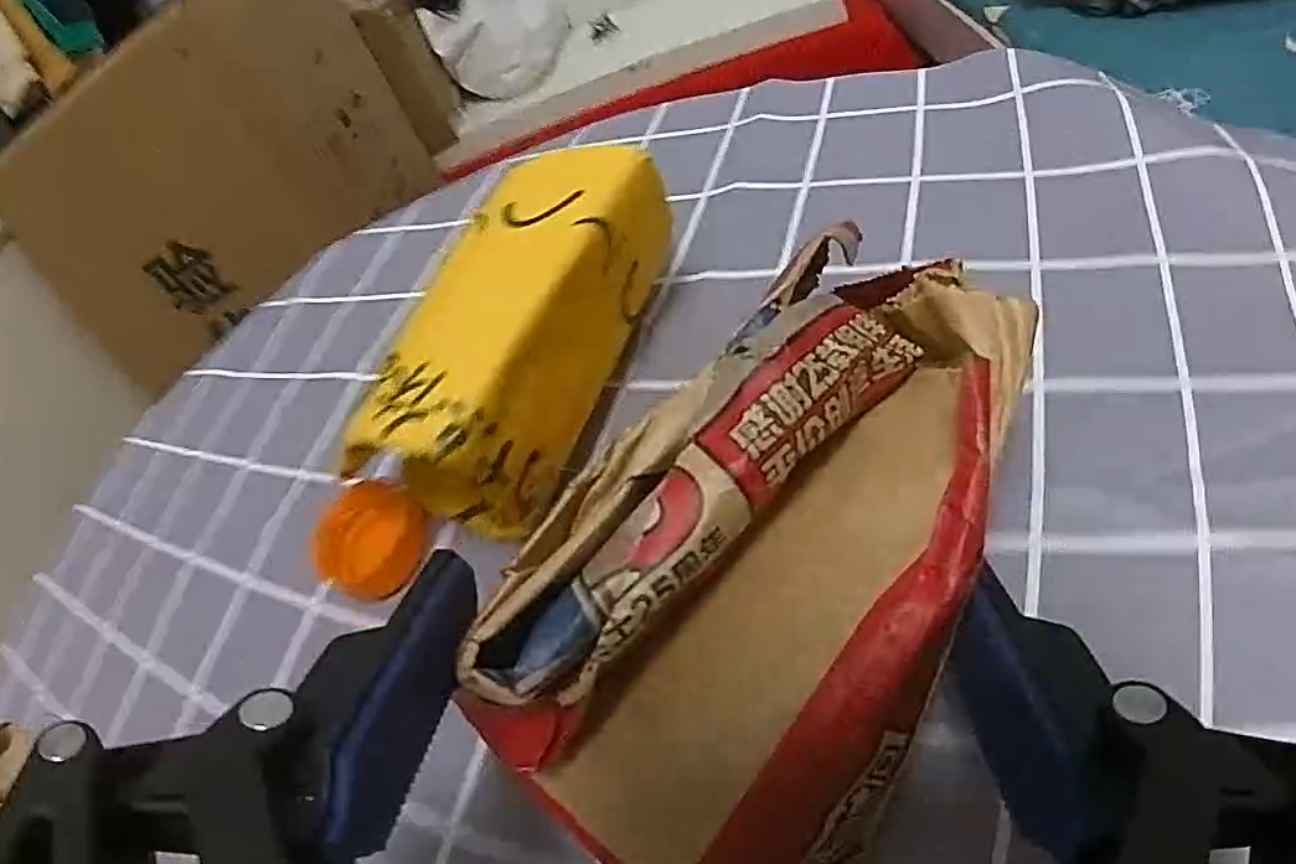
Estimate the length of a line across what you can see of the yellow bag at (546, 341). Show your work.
Actual size ≈ 5.1 cm
Opposite edges: (429, 277), (616, 379)
Size in the image = √((616 − 429)² + (379 − 277)²) = 213 px
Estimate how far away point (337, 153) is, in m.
0.80
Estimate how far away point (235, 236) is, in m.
0.76
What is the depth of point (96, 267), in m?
0.73
